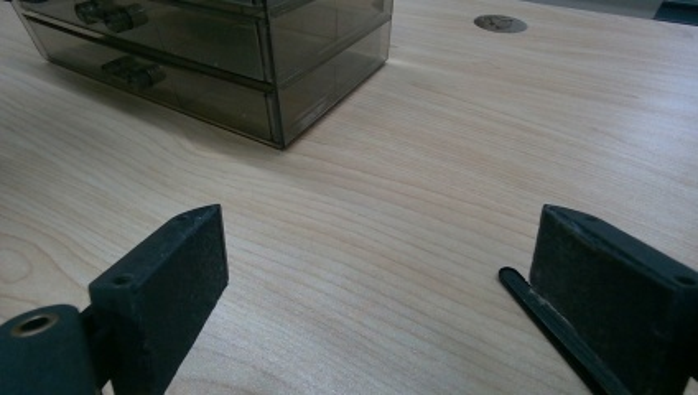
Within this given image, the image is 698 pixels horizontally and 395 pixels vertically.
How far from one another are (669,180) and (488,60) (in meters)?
0.152

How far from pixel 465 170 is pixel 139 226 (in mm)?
160

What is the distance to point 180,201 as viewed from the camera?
0.559 ft

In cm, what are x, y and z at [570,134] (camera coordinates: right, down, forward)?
(13.2, -3.7, 21.1)

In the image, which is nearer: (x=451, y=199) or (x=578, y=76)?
(x=451, y=199)

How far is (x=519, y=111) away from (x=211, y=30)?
0.187 meters

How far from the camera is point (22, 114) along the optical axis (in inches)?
8.81

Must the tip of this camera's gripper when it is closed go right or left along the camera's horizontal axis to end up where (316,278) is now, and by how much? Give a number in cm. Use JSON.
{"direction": "left", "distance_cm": 2.1}

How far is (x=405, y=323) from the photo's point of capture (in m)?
0.127

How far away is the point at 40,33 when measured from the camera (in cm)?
26.1

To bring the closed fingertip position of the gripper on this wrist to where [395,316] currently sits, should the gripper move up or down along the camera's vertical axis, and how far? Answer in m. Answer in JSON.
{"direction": "down", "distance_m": 0.037}

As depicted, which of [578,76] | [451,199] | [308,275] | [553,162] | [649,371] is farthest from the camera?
[578,76]

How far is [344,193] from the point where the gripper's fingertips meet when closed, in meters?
0.063

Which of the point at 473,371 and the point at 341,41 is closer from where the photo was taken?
the point at 473,371

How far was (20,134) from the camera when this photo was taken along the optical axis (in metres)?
0.209

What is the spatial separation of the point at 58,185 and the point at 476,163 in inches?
8.45

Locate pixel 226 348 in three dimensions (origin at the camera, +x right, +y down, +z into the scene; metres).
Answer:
(-0.041, 0.051, 0.121)

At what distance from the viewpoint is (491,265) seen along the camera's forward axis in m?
0.145

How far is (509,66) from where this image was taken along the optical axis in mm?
276

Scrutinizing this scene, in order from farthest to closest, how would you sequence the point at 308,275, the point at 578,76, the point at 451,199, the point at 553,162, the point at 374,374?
the point at 578,76
the point at 553,162
the point at 451,199
the point at 308,275
the point at 374,374

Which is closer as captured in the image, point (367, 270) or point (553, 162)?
point (367, 270)

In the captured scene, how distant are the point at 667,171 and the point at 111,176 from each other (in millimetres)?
290

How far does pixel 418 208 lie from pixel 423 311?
0.053m

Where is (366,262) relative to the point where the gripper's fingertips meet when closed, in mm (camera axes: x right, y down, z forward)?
(-1, 20, 33)

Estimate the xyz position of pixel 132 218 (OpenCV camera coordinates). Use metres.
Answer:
(-0.099, 0.010, 0.163)

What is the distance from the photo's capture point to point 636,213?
0.544 feet

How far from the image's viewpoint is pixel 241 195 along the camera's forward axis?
0.173 metres
